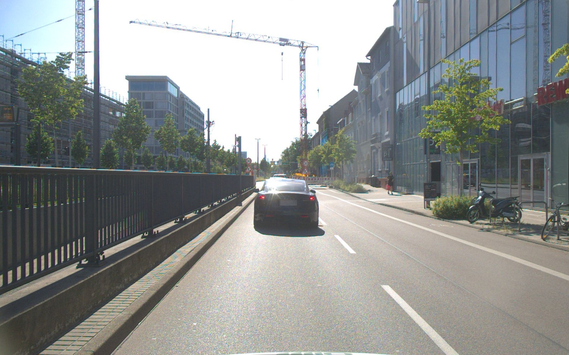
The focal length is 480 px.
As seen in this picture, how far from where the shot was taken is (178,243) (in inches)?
341

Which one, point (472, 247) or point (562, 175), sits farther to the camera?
point (562, 175)

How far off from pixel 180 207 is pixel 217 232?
1.79 meters

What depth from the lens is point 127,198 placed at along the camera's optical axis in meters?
6.40

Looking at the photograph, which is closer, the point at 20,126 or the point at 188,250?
the point at 188,250

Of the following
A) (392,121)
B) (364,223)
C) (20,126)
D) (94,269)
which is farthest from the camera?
(392,121)

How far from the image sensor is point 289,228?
1401 cm

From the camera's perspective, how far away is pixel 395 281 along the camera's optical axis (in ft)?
23.2

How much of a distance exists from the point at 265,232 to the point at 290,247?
2694 mm

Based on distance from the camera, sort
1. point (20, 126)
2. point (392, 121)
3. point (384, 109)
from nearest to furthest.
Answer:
point (20, 126) → point (392, 121) → point (384, 109)

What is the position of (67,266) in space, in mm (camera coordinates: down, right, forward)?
(824, -2074, 4467)

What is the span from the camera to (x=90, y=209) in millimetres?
5117

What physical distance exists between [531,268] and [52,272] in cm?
775

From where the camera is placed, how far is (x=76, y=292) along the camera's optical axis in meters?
4.28

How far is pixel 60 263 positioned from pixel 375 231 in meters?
10.6

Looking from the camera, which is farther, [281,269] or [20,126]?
[20,126]

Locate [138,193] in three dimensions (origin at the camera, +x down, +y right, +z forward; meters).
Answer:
(0.25, -2.16, 6.85)

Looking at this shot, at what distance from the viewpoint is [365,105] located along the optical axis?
61363 millimetres

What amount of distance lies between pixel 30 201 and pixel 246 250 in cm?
626

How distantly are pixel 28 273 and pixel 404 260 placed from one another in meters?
6.70

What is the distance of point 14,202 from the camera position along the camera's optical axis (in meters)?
3.67

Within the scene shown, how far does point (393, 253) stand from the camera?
32.6 feet

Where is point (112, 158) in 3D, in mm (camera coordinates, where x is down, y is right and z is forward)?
(-2231, -25516, 69063)
